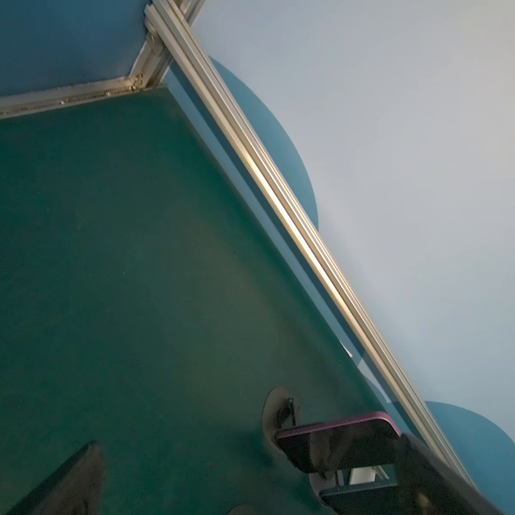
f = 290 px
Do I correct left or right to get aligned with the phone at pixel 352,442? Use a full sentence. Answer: With respect to the fingers, the phone at pixel 352,442 is located on the right.
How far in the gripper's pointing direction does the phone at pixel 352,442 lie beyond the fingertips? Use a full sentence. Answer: For the fingertips to be even with the phone at pixel 352,442, the arm must advance 148 mm.
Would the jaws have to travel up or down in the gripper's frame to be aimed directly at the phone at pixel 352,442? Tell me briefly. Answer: Shift down.
